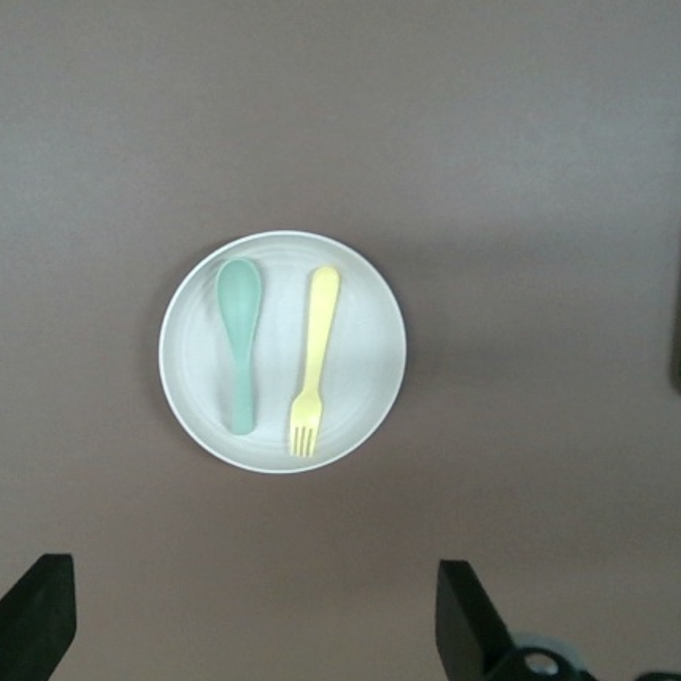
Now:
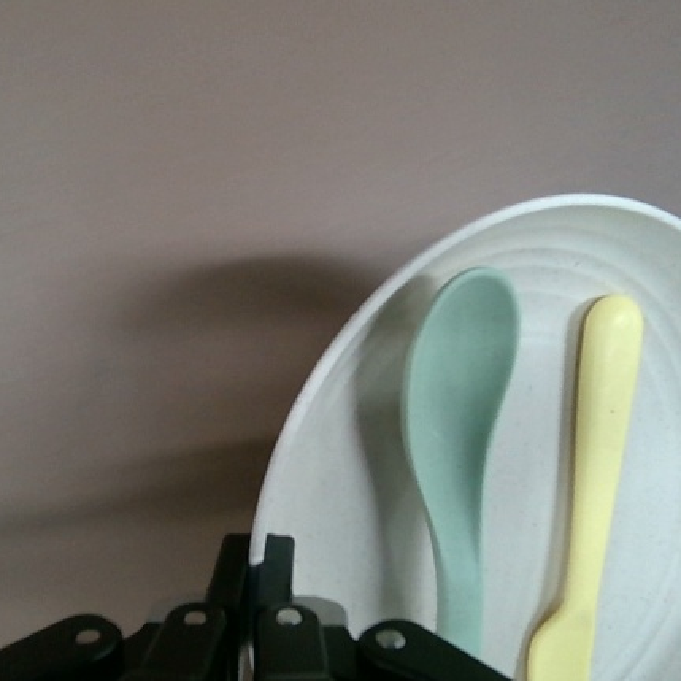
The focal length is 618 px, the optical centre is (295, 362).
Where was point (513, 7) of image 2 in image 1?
[540, 12]
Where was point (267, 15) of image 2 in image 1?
[406, 21]
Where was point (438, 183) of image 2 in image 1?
[489, 110]
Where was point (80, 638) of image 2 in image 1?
on the gripper
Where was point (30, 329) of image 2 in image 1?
[284, 173]
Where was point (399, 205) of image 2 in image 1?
[466, 121]
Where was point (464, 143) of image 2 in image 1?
[505, 89]
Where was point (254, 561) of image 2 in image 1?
on the gripper
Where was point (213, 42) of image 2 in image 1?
[378, 36]
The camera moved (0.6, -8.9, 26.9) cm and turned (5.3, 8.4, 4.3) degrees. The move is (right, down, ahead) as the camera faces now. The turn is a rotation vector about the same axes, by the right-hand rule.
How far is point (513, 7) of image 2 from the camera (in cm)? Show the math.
Same point in image 1: (540, 12)
Lens distortion: small
With the camera's turn undone = (540, 12) rotated by (-5.3, -8.4, -4.3) degrees = (410, 84)
Parallax in x = 410 − 513 = -103 px
Pixels from centre = 410 − 295 = 115 px
Depth = (focal length × move right − pixels from centre × move ahead) ÷ parallax = (618 × 0.6 − 115 × 26.9) ÷ (-103) = (370.8 − 3093.5) ÷ (-103) = -2722.7 ÷ (-103) = 26.4 cm
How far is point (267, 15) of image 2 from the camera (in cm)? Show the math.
Same point in image 1: (406, 21)
Lens distortion: small
With the camera's turn undone = (406, 21) rotated by (-5.3, -8.4, -4.3) degrees = (289, 92)
Parallax in y = 92 − 15 = 77 px
Pixels from centre = 92 − 362 = -270 px
Depth = (focal length × move down − pixels from centre × move ahead) ÷ parallax = (618 × (-8.9) − (-270) × 26.9) ÷ 77 = (-5500.2 − (-7263)) ÷ 77 = 1762.8 ÷ 77 = 22.9 cm
